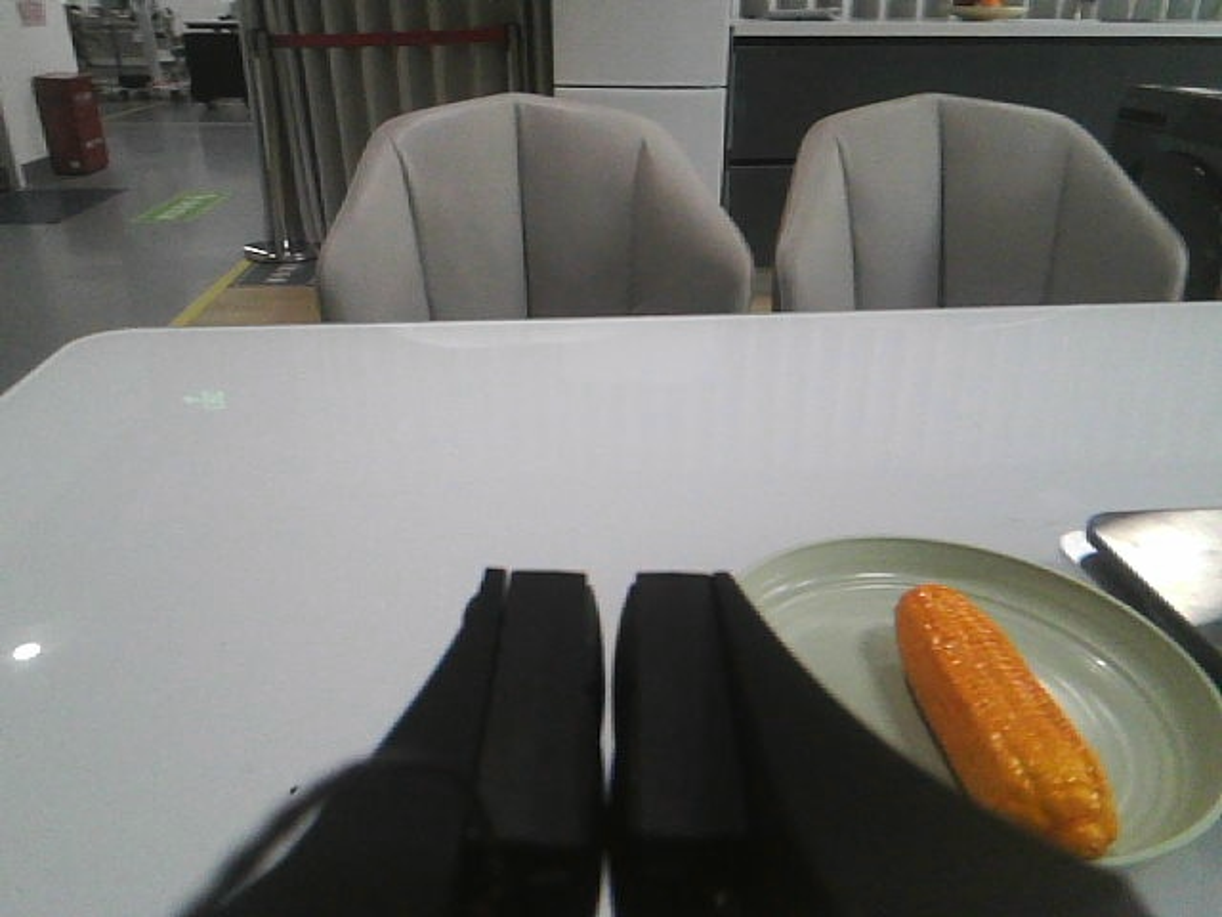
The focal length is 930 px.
Suppose the image is mirrored across its horizontal midline. Is the corn then right or left of centre? -> right
Right or left: which direction should I push the corn to close its gap with the photo's centre line? -> left
